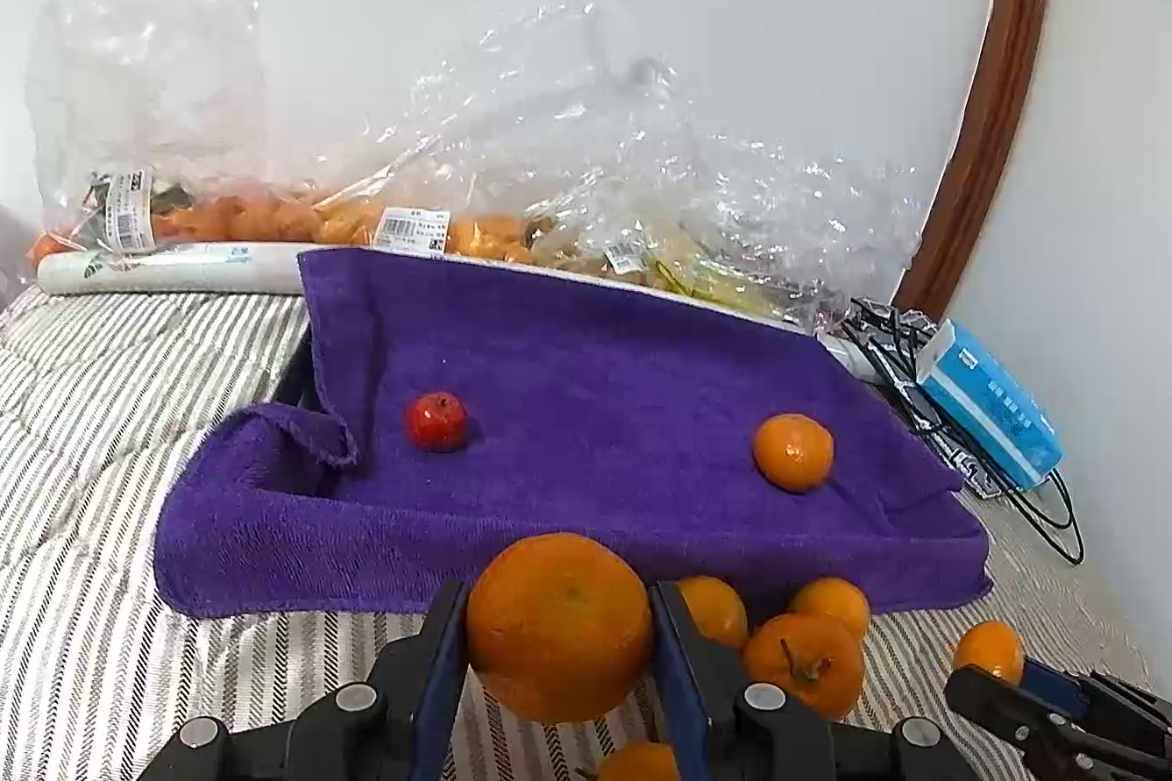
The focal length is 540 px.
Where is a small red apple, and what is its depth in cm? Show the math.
Location: (437, 424)
Endpoints: (405, 422), (468, 422)
Span in the image = 468 - 405 = 63 px
Real span ≈ 2.6 cm
Depth = focal length * real span / span in the image = 540 * 2.6 / 63 = 22.3 cm
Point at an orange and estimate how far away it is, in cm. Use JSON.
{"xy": [559, 635], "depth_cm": 9.7}
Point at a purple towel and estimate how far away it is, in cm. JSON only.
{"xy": [618, 408], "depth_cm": 27.8}
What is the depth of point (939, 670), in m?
0.19
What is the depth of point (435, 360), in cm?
27.1
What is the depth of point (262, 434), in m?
0.15
